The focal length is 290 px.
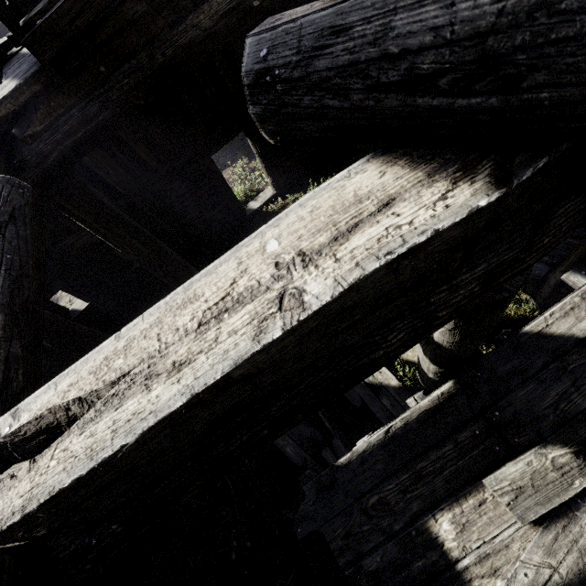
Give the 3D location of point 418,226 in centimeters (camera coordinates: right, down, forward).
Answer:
(37, -20, 87)

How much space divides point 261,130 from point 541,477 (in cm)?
362

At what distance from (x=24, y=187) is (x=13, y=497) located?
8.01 ft

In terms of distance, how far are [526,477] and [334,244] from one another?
3225 mm

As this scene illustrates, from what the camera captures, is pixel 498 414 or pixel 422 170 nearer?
pixel 422 170

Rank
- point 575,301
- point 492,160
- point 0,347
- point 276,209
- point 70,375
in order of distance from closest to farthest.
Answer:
point 492,160, point 70,375, point 0,347, point 575,301, point 276,209

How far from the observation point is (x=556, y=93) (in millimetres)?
686

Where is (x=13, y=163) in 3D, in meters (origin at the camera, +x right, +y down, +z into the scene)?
(-3.22, -1.49, 3.37)

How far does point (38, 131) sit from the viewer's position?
3.30 metres

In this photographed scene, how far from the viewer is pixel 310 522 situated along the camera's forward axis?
10.4 ft

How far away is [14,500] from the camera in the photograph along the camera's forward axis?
0.90m

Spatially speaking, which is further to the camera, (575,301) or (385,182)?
(575,301)

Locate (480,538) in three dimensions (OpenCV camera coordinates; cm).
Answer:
(172, 226, 270)

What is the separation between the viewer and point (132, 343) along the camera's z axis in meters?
1.03

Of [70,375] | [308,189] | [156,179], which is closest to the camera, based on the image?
[70,375]

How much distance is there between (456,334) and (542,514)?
1944 mm

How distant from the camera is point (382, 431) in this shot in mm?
3305

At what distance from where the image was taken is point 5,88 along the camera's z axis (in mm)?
3072

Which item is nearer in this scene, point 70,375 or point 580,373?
point 70,375

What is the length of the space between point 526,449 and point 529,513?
533mm

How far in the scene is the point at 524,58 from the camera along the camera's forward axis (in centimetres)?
68

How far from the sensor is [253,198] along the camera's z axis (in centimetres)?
959

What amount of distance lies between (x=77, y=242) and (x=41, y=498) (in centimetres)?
781
